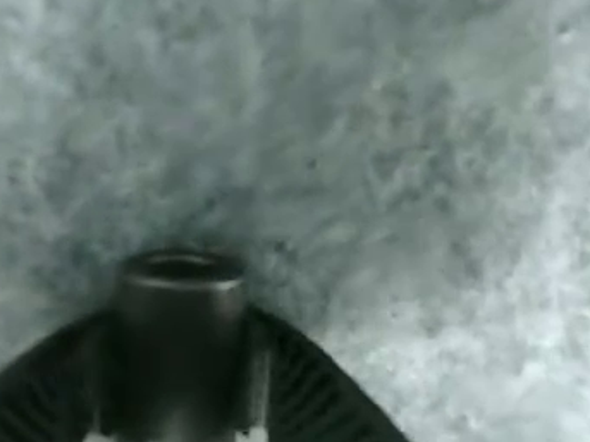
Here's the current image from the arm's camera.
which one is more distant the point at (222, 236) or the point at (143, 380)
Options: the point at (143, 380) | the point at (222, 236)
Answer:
the point at (222, 236)
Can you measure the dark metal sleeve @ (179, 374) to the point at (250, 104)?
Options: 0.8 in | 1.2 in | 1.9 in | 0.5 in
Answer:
1.9 in
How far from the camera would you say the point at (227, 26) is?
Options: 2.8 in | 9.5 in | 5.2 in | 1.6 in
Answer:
5.2 in
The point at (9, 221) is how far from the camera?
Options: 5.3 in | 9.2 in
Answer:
5.3 in
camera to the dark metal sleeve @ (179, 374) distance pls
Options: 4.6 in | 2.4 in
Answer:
4.6 in
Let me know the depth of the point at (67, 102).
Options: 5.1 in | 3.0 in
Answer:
5.1 in
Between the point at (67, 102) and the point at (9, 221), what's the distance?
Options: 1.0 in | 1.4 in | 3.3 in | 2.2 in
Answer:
1.0 in
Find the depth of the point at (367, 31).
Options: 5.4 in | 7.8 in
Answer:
5.4 in
